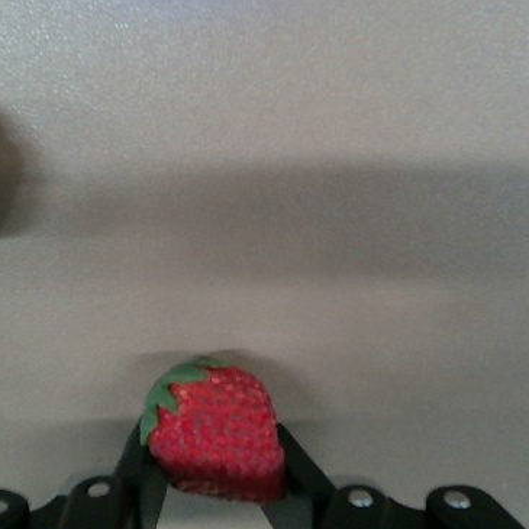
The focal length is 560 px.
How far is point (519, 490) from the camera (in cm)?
16.6
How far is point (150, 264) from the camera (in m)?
0.15
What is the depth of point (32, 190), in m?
0.14
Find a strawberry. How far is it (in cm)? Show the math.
Location: (213, 435)
Edge pixels: (139, 429), (277, 429)
Size in the image = 277 - 139 = 138 px
Physical size ≈ 3.4 cm
Depth = focal length · physical size / size in the image = 560 · 3.4 / 138 = 13.8 cm
